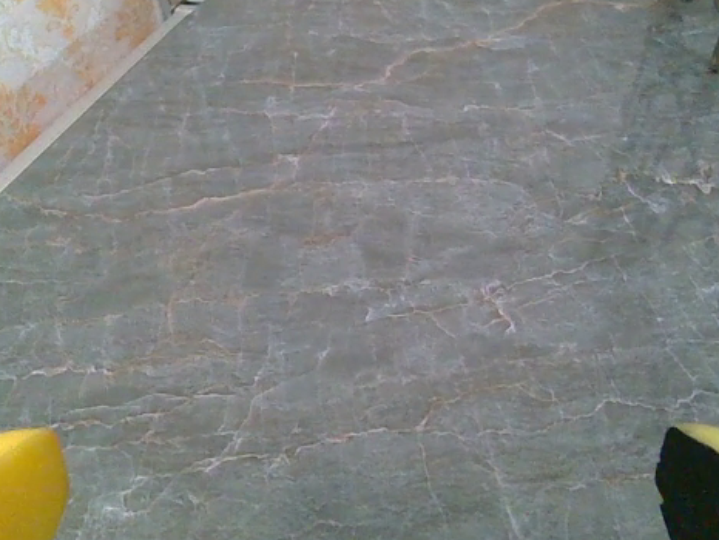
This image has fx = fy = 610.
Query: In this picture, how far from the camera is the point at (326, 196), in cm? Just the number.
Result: 25.7
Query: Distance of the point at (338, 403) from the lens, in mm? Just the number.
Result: 192
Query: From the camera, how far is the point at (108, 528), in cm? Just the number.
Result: 17.0
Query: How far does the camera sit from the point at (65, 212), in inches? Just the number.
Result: 10.3
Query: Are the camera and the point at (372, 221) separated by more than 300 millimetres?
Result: Nope
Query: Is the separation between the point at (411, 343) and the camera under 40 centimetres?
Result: Yep
